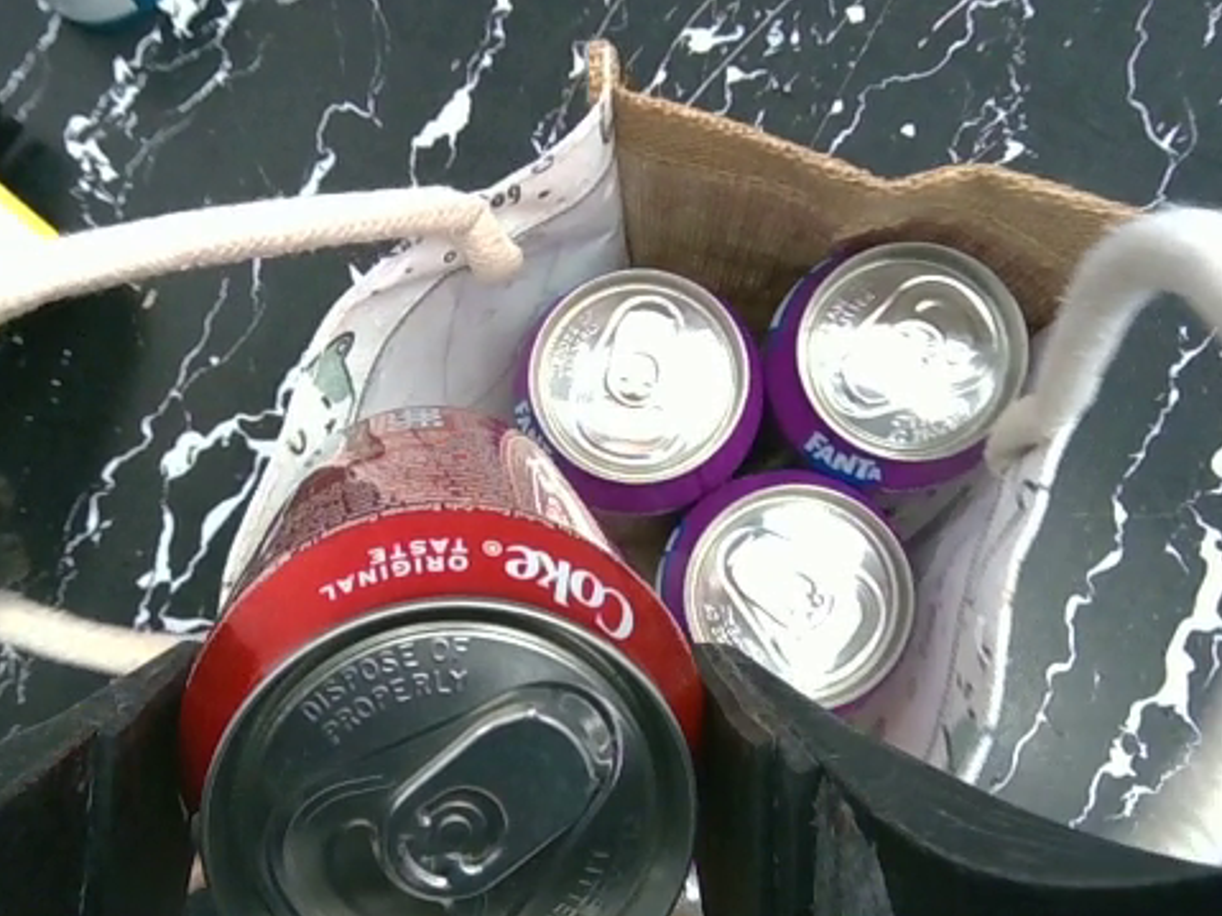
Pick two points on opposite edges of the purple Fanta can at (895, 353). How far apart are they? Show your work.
Physical size: about 5.9 cm
Edges: (895, 246), (895, 488)
Size in the image = 488 - 246 = 242 px
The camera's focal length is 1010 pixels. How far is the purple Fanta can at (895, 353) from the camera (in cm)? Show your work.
Distance = focal length * physical size / size in the image = 1010 * 5.9 / 242 = 24.6 cm
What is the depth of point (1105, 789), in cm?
33.3
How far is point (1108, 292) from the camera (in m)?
0.150
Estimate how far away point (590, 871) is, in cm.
11.5
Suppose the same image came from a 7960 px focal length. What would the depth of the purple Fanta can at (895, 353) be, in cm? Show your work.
Distance = focal length * physical size / size in the image = 7960 * 5.9 / 242 = 194.1 cm
